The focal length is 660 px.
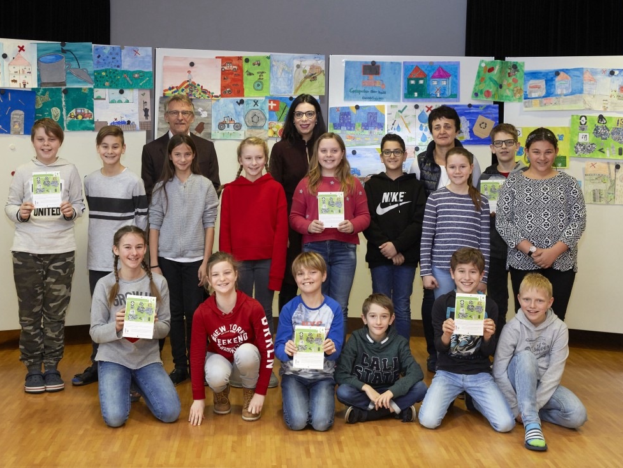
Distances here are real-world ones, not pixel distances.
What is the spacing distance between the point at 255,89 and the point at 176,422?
8.55 feet

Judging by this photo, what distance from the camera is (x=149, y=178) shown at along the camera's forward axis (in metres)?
4.09

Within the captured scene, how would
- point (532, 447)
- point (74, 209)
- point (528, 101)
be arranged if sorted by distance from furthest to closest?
1. point (528, 101)
2. point (74, 209)
3. point (532, 447)

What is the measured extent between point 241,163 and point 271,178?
0.20 meters

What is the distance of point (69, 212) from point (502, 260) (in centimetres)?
266

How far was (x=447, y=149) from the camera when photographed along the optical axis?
4144mm

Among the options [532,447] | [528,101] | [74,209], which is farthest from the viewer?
[528,101]

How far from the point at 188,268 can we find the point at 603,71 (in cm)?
330

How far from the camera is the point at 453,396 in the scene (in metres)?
3.33

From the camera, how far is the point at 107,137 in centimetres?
370

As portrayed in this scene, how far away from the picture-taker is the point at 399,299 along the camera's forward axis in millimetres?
4032

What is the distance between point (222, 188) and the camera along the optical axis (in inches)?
161

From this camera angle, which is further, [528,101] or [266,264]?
[528,101]

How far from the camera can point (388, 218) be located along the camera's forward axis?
157 inches

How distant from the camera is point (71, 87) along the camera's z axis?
15.1 feet

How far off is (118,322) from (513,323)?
197 cm

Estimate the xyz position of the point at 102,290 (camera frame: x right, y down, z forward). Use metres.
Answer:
(-1.07, 0.29, 3.36)

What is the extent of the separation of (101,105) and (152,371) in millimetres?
2205

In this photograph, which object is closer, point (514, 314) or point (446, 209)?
point (446, 209)

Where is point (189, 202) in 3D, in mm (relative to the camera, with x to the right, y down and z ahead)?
(-705, -180, 3784)

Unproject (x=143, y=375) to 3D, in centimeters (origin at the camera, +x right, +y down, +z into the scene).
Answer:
(-85, 71, 332)

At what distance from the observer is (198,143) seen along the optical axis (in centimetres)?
420

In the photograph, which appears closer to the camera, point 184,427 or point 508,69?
point 184,427
